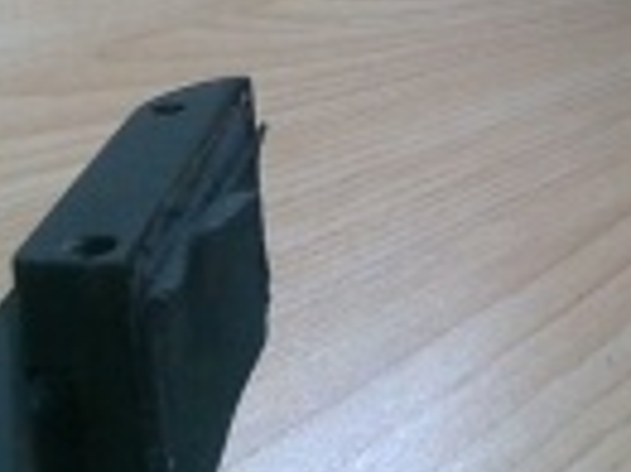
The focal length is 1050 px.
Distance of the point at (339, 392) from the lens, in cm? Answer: 20.6 cm
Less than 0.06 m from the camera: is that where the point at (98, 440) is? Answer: nope
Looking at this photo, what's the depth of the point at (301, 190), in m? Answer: 0.238 m
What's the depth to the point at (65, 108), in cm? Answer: 24.2 cm
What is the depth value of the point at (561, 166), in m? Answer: 0.259 m
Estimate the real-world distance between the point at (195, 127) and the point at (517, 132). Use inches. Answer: 7.1 in
